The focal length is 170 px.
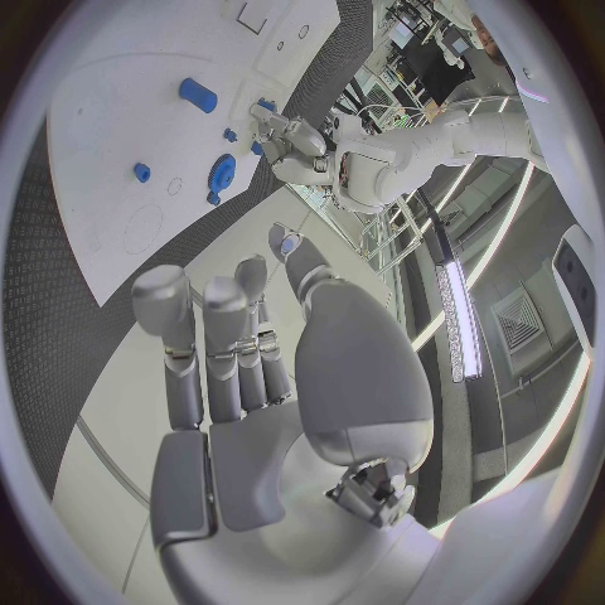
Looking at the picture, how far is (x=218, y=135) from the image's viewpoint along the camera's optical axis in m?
0.190

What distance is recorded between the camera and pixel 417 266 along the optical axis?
8.848ft

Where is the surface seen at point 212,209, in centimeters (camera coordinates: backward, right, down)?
(-32.2, -18.1, -16.0)

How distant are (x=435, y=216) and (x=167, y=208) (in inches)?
35.42

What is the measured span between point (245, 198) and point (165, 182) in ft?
1.087

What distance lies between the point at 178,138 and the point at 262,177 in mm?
373

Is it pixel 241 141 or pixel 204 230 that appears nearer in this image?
pixel 241 141

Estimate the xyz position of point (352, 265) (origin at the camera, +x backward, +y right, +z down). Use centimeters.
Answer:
(-126.4, 43.4, -23.0)

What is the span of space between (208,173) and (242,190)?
18.7 cm

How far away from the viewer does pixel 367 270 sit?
1281 mm

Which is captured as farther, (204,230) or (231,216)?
(231,216)

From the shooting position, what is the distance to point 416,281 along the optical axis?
8.457 ft

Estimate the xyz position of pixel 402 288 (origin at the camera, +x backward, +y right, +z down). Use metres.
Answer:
(-2.525, 1.782, -0.194)

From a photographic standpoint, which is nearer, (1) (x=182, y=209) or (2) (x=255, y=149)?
(1) (x=182, y=209)

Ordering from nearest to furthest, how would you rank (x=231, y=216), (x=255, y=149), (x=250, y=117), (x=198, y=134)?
(x=198, y=134) → (x=250, y=117) → (x=255, y=149) → (x=231, y=216)

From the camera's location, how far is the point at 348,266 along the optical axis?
4.128ft

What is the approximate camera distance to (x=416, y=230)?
1140 millimetres

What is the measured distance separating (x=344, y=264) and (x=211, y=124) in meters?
1.196

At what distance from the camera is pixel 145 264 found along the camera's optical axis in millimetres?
212

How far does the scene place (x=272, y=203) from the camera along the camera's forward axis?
123.3 cm

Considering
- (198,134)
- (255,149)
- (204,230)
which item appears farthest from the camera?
(204,230)

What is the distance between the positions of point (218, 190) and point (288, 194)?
3.743 feet

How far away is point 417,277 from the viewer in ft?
8.509
